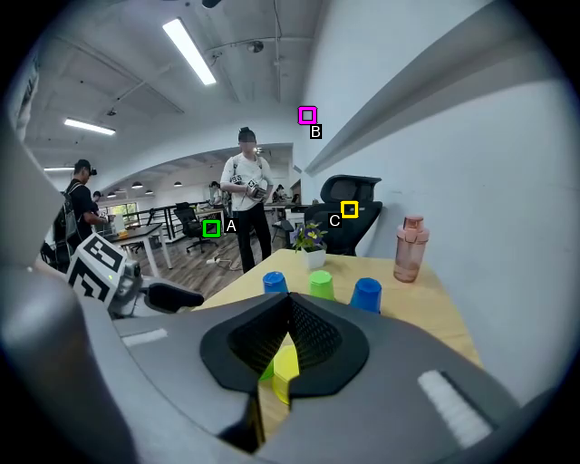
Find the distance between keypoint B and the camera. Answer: Roughly 184.8 centimetres
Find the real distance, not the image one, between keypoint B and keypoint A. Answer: Roughly 284.8 centimetres
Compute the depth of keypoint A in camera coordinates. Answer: Roughly 269.6 centimetres
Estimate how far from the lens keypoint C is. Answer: Roughly 66.9 centimetres
